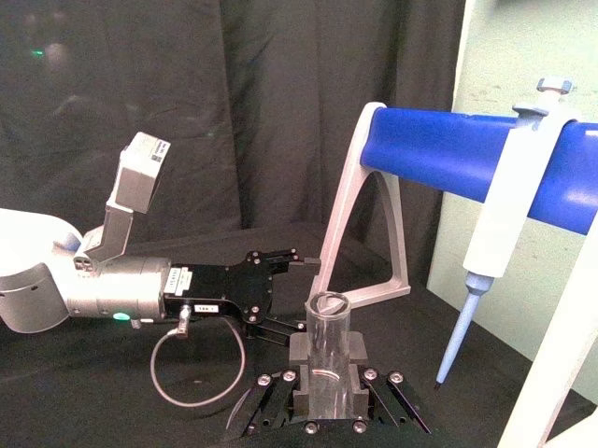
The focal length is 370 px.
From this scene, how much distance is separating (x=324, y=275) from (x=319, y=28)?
506mm

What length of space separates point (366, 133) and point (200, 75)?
0.39m

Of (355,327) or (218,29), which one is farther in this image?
(218,29)

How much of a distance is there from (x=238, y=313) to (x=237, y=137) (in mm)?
499

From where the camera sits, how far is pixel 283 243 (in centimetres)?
75.4

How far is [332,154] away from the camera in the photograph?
0.83 meters

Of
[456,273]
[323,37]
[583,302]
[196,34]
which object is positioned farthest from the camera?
[456,273]

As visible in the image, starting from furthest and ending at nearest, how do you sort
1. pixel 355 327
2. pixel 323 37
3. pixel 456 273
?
pixel 456 273
pixel 323 37
pixel 355 327

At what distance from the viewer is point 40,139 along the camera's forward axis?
637 mm

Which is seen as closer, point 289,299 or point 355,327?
point 355,327

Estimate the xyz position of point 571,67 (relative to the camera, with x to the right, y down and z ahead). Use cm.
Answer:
(45.4, -26.2, 60.6)

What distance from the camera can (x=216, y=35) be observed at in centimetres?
65.7

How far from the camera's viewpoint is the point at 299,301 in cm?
54.6

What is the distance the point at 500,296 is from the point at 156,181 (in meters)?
0.80

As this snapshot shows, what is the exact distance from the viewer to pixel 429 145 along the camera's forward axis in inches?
14.01

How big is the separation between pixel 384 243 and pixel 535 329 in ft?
1.19

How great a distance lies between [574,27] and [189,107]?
2.191 ft

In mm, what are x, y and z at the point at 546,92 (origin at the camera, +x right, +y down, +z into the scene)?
(163, -87, 239)

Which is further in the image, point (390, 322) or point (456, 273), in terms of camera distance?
point (456, 273)

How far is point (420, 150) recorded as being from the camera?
1.202 feet

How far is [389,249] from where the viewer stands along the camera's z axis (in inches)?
35.96

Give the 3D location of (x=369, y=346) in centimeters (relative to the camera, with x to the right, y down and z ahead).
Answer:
(8.8, 15.2, 45.7)

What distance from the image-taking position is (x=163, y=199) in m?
0.74
